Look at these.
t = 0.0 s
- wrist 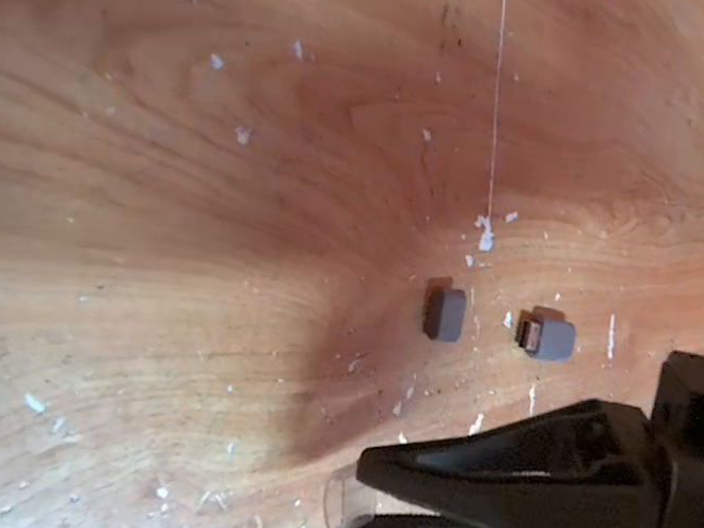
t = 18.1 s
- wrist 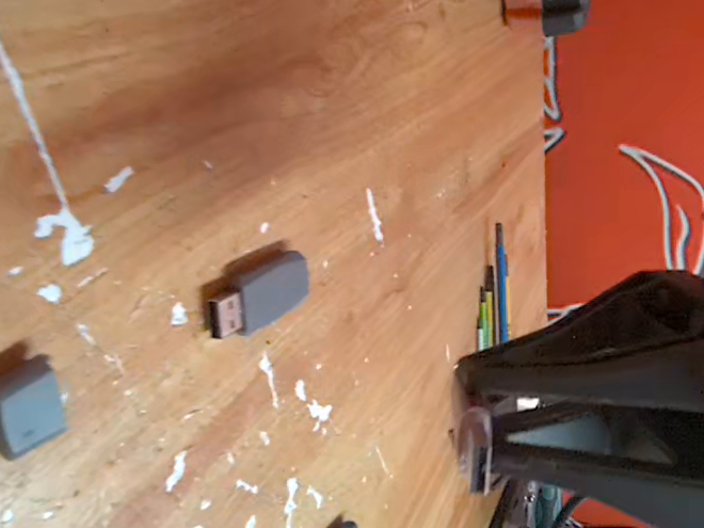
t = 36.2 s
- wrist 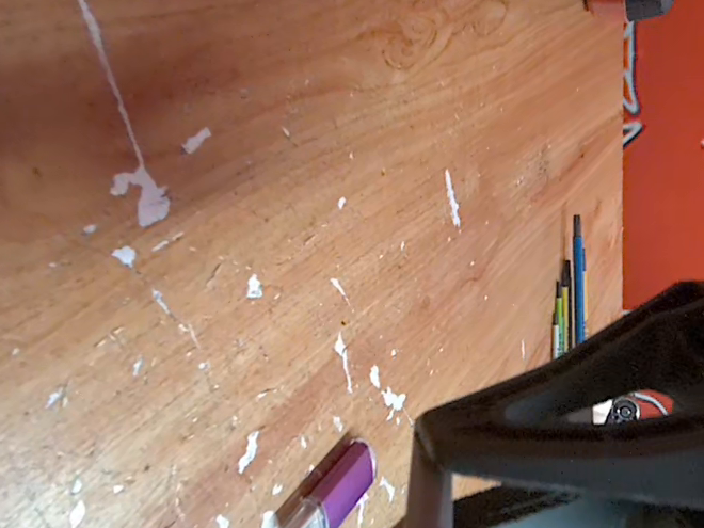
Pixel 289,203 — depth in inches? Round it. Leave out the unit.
8

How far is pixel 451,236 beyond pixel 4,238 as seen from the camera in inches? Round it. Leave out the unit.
7

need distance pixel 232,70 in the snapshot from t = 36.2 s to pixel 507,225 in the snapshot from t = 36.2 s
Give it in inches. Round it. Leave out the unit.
9

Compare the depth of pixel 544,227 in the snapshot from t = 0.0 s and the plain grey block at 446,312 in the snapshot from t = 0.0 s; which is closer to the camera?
plain grey block at 446,312 in the snapshot from t = 0.0 s

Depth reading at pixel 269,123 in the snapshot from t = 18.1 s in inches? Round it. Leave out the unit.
10

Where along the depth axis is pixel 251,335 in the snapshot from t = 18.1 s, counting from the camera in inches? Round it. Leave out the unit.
10

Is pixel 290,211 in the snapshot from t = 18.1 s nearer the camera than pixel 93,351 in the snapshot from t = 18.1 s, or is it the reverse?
pixel 93,351 in the snapshot from t = 18.1 s

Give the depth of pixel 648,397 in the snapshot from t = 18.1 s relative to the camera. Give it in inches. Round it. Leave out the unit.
8

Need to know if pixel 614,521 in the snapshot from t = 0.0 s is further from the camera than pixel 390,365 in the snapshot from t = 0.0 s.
No

